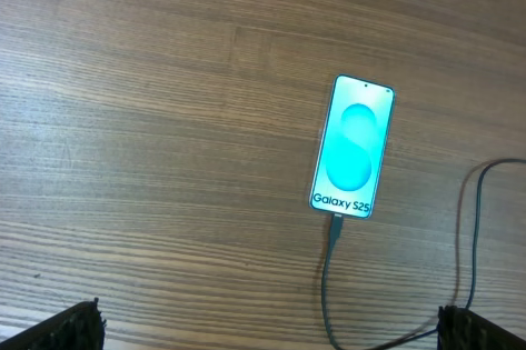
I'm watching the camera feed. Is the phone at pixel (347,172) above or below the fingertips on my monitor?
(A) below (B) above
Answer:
B
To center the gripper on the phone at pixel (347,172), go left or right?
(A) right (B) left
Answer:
A
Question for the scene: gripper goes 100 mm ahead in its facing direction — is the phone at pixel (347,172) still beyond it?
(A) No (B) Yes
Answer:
B
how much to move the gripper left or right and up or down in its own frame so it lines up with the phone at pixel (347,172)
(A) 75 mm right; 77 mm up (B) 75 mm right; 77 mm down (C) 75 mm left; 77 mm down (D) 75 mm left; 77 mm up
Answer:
B
